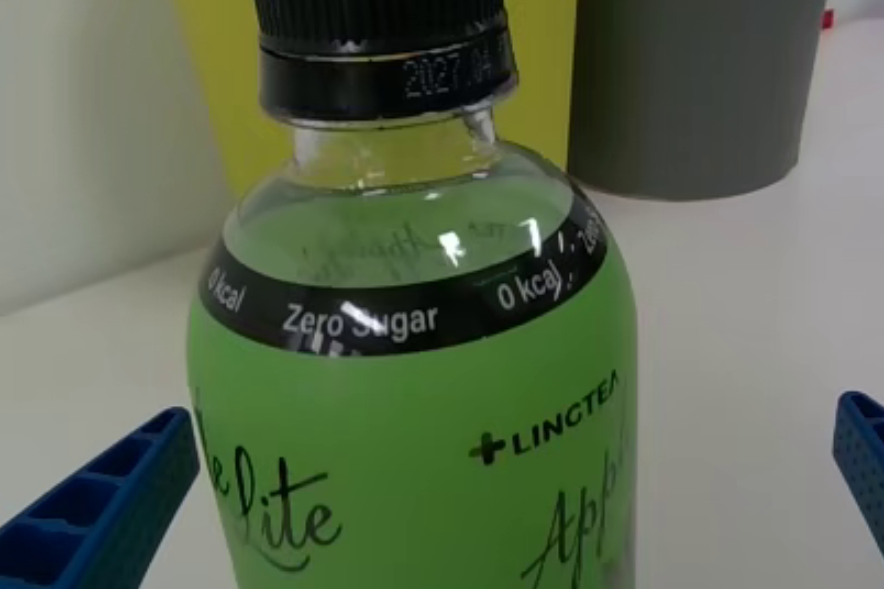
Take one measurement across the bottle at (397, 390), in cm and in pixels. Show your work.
Physical size: about 5.8 cm
Endpoints: (192, 390), (634, 390)
Size in pixels = 634 - 192 = 442 px
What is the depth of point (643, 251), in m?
0.458
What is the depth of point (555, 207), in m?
0.112
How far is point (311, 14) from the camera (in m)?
0.096
